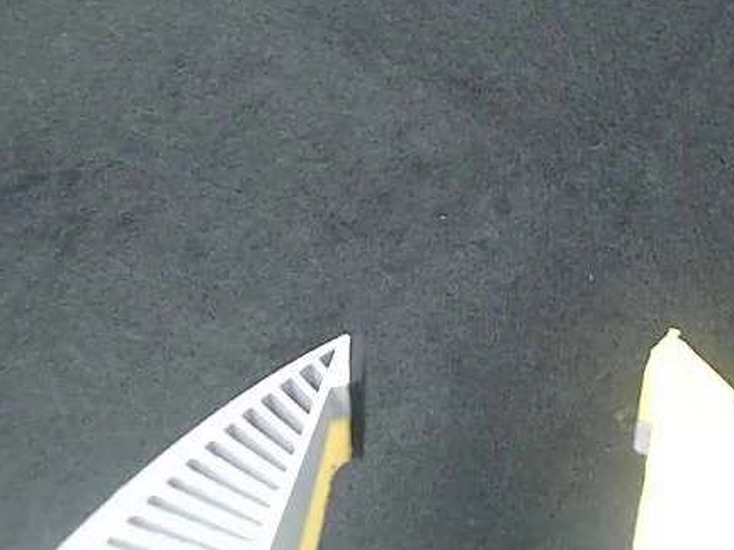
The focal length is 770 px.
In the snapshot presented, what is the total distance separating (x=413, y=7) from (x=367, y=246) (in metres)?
0.090

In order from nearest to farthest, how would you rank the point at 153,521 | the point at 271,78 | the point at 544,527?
1. the point at 153,521
2. the point at 544,527
3. the point at 271,78

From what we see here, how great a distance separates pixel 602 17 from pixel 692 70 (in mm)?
35

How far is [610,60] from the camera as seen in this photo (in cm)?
25.0

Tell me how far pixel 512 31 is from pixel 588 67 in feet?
0.091

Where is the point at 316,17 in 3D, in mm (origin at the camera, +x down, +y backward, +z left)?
(-83, -246, 16)

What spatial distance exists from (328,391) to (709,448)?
50mm

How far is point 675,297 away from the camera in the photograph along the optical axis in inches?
8.48

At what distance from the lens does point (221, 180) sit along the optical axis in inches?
8.67

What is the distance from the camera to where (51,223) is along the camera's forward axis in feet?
0.694

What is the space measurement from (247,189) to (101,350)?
0.190 ft

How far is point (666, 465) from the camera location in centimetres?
9.3

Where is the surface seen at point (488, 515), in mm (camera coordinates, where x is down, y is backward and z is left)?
(57, -188, -29)

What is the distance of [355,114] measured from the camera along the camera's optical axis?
0.763ft

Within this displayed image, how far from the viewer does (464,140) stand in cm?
23.2

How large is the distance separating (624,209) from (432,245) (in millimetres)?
60

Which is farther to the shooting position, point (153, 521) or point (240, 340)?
point (240, 340)

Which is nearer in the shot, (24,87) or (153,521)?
(153,521)

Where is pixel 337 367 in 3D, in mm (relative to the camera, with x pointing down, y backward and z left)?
(14, -115, 4)

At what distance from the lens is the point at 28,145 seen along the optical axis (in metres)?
0.220

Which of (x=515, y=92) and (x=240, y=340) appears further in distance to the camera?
(x=515, y=92)

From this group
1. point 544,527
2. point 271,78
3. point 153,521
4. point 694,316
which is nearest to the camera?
point 153,521

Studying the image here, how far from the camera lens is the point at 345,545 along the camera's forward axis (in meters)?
0.183
